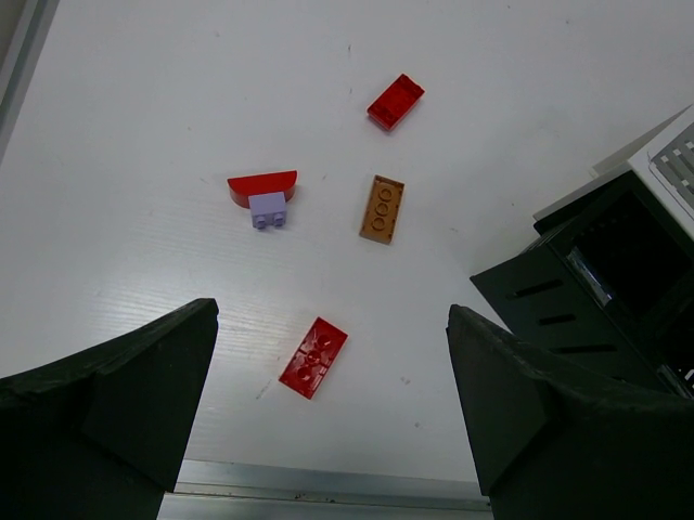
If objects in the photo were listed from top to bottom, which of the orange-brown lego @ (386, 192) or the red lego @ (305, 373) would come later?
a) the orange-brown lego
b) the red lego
b)
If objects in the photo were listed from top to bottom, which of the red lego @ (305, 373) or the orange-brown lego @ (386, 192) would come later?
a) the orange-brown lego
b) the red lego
b)
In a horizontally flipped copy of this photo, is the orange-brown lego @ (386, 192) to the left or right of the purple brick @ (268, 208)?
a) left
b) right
a)
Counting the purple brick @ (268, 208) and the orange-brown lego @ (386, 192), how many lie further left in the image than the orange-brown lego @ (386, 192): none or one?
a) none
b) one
b)
